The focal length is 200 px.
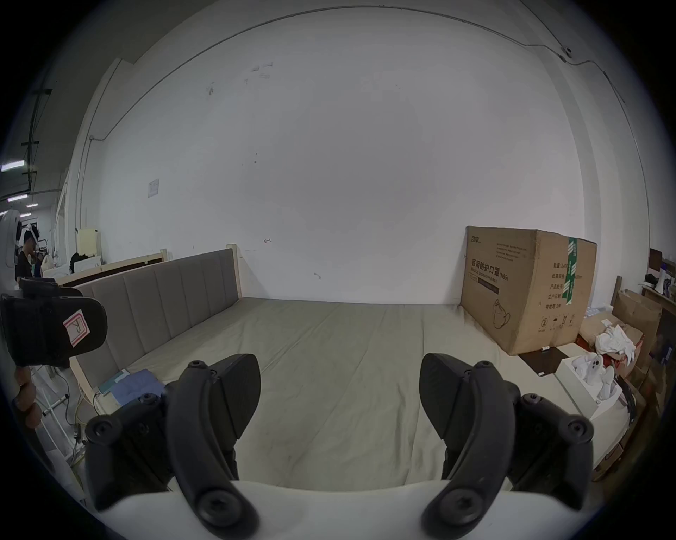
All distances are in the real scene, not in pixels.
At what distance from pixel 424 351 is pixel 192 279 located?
1147 mm

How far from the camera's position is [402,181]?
104.7 cm

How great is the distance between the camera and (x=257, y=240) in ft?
4.14

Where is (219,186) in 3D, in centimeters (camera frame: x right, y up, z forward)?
(-87.1, 61.8, 122.5)

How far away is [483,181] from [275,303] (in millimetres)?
1532

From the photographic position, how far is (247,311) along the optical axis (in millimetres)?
1085

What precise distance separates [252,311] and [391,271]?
85.1cm

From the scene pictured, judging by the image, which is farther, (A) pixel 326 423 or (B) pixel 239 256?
(B) pixel 239 256

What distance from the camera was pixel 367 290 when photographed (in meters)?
1.22

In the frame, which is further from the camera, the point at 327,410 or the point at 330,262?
the point at 330,262

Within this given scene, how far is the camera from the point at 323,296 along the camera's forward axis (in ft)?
4.18

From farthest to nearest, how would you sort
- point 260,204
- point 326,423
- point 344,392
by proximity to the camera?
point 260,204, point 344,392, point 326,423

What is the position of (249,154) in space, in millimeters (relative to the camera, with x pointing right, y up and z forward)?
(-612, 800, 1143)

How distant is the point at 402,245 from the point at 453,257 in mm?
332

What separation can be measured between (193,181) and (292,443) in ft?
5.91

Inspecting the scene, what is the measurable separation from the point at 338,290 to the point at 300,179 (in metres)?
0.73

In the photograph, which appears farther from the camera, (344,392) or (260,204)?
(260,204)

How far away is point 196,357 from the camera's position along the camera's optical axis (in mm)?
606

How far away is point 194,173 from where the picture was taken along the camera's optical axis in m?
1.23

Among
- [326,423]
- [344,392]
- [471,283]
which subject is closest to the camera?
[326,423]

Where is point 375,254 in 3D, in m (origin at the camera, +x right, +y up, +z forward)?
(0.222, 0.093, 1.168)

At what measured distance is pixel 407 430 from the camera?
0.36 metres

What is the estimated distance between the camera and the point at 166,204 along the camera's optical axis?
4.367 ft
